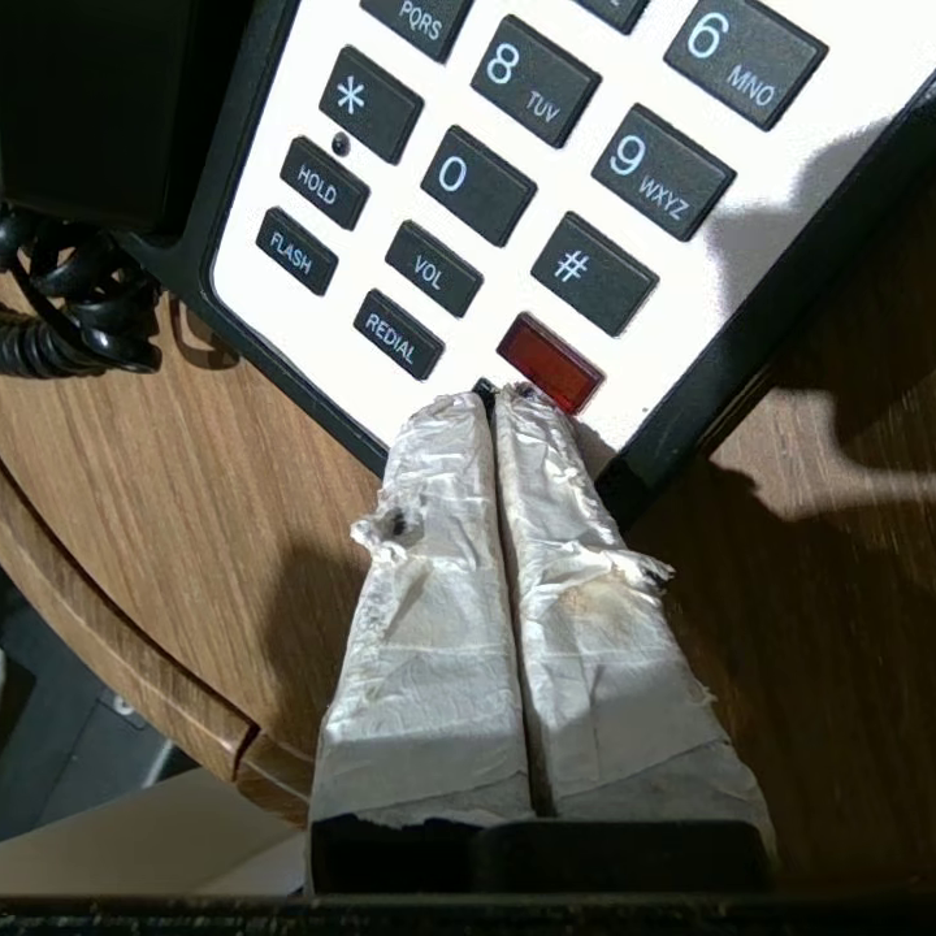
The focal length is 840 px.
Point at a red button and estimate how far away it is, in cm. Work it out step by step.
Location: (549, 362)
Edges: (509, 329), (589, 398)
Size in the image = √((589 − 509)² + (398 − 329)²) = 106 px
Actual size ≈ 1.5 cm
Depth = focal length × actual size / size in the image = 840 × 1.5 / 106 = 11.9 cm
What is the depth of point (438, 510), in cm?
9.8
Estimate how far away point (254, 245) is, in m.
0.14
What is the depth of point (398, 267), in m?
0.13
